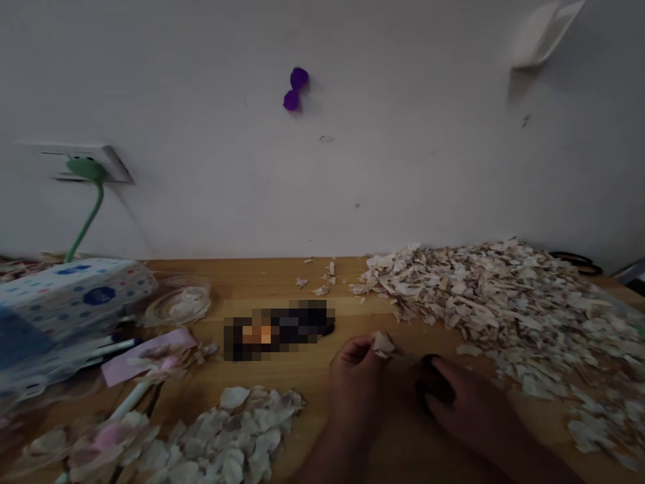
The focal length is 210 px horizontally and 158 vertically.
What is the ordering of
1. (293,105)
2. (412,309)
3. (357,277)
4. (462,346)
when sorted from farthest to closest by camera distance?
(357,277) → (412,309) → (462,346) → (293,105)

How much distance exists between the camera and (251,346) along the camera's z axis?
0.34 metres

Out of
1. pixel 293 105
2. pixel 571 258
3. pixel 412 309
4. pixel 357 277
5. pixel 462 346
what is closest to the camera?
pixel 293 105

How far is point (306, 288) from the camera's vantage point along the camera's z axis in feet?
1.49

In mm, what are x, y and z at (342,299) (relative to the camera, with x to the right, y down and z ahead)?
(42, 153, 426)

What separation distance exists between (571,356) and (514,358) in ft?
0.33

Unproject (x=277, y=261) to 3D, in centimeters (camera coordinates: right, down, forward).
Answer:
(-10.8, 6.4, 53.9)

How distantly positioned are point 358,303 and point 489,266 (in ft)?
1.00

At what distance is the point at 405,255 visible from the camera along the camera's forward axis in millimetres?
507

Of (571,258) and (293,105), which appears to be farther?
(571,258)

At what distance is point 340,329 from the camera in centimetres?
37.3

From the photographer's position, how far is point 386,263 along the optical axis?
1.644ft

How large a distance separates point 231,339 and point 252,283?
0.15m

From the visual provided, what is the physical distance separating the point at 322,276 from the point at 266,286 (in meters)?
0.12

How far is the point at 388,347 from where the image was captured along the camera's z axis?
26.8cm

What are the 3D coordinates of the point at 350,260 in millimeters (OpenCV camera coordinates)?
(73, 64, 538)

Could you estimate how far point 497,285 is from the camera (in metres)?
0.40

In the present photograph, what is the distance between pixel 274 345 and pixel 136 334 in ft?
0.74

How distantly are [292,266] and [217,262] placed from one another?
18.1 cm

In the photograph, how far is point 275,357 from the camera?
34.4 cm

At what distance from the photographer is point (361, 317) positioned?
0.39 metres

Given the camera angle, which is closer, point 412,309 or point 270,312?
point 270,312
